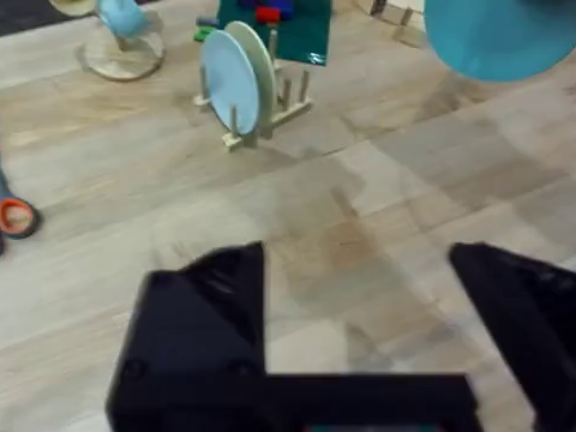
lens-to-surface at (161,199) distance: 49.2 cm.
lens-to-surface at (18,96) distance: 52.5 cm.
lens-to-surface at (3,225) distance: 44.3 cm.
lens-to-surface at (21,27) distance: 147.0 cm.
